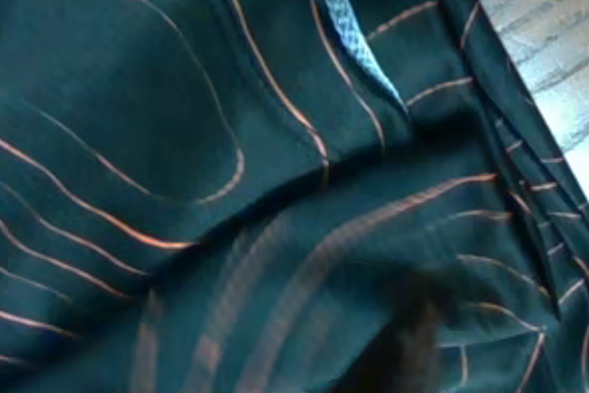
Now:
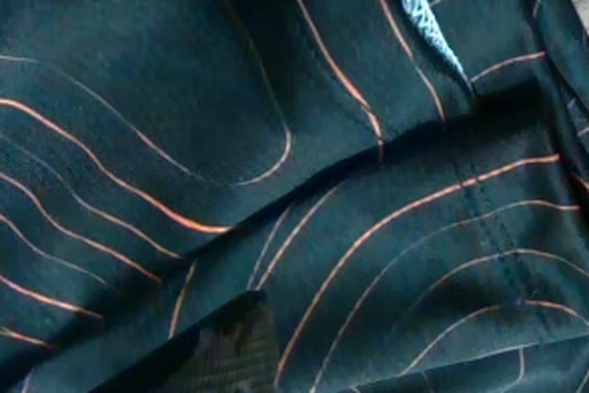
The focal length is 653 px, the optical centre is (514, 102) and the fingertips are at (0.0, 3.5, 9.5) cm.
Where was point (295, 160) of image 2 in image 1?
[247, 180]
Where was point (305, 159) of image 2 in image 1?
[256, 178]
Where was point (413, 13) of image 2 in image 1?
[351, 46]
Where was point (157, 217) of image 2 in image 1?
[118, 236]
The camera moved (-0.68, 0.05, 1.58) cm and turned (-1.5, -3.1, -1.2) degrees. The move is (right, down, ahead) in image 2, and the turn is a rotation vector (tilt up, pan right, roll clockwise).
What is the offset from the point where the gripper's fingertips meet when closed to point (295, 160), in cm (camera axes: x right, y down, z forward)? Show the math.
In image 1: (247, 180)
Lens distortion: small
Corrected for the turn = (247, 180) rotated by (1.5, 3.1, 1.2) degrees = (287, 156)
Shift in x = 287 − 295 = -8 px, too small to triangulate
Depth ≈ 13.2 cm
Right of the camera = (x − centre x) × depth ÷ focal length = (295 − 514) × 13.2 ÷ 653 = -4.4 cm
Down from the camera = (y − centre y) × depth ÷ focal length = (160 − 102) × 13.2 ÷ 653 = 1.2 cm
From the fingertips = (right, down, depth) − fingertips = (-4.4, 1.2, 13.2) − (0.0, 3.5, 9.5) = (-4.4, -2.3, 3.7) cm
Between the fingers? no
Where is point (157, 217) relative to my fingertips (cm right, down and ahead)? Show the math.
In image 1: (118, 236)
Lens distortion: small
Corrected for the turn = (118, 236) rotated by (1.5, 3.1, 1.2) degrees = (164, 207)
Shift in y = 207 − 217 = -10 px
Pixels from centre = 207 − 102 = 105 px
Depth = (focal length × move down − pixels from centre × move ahead) ÷ shift = (653 × 0.05 − 105 × 1.58) ÷ (-10) = (32.65 − 165.9) ÷ (-10) = -133.25 ÷ (-10) = 13.3 cm
Right of the camera = (x − centre x) × depth ÷ focal length = (157 − 514) × 13.3 ÷ 653 = -7.3 cm
Down from the camera = (y − centre y) × depth ÷ focal length = (217 − 102) × 13.3 ÷ 653 = 2.3 cm
From the fingertips = (right, down, depth) − fingertips = (-7.3, 2.3, 13.3) − (0.0, 3.5, 9.5) = (-7.3, -1.2, 3.8) cm
Between the fingers? no
